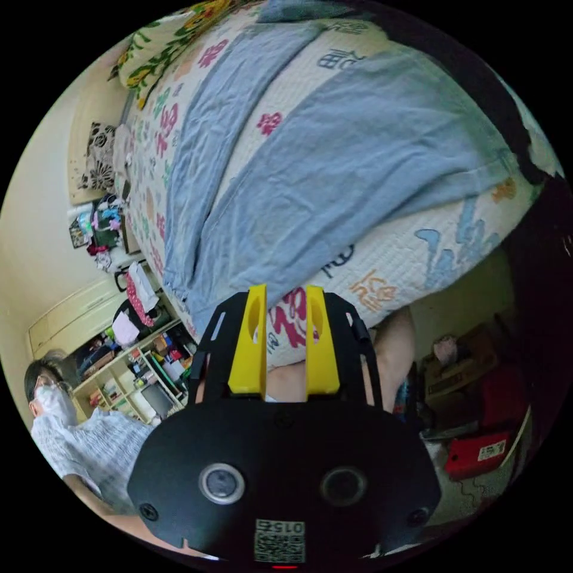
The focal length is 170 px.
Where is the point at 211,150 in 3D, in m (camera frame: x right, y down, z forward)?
(-0.162, -0.290, 0.258)

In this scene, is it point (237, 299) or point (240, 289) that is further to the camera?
point (240, 289)

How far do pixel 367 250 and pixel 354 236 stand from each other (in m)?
0.028

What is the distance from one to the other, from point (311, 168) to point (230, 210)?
0.612ft

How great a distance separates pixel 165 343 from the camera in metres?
1.886

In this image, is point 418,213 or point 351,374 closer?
point 351,374

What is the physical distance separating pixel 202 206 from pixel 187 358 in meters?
2.676

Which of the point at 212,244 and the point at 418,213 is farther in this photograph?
the point at 212,244

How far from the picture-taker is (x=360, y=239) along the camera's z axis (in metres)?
0.223

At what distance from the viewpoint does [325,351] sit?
2.91 inches

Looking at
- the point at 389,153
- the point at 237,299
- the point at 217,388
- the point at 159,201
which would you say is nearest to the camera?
the point at 217,388

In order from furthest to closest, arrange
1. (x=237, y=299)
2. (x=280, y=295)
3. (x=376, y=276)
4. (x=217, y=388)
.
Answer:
(x=280, y=295) → (x=376, y=276) → (x=237, y=299) → (x=217, y=388)

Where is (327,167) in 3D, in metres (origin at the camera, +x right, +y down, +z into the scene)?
(0.053, -0.172, 0.198)

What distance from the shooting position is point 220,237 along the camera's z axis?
35.7 cm

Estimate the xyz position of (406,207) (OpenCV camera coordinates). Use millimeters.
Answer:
(149, -106, 170)

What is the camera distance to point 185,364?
85.43 inches

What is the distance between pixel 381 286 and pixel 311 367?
0.214 m

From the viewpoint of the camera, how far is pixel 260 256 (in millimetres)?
327

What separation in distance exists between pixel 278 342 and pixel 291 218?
0.998 ft

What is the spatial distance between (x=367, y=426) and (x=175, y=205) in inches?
23.01

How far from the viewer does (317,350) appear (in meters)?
0.074

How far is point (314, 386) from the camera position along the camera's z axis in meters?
0.061

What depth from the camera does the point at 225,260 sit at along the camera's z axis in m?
0.380
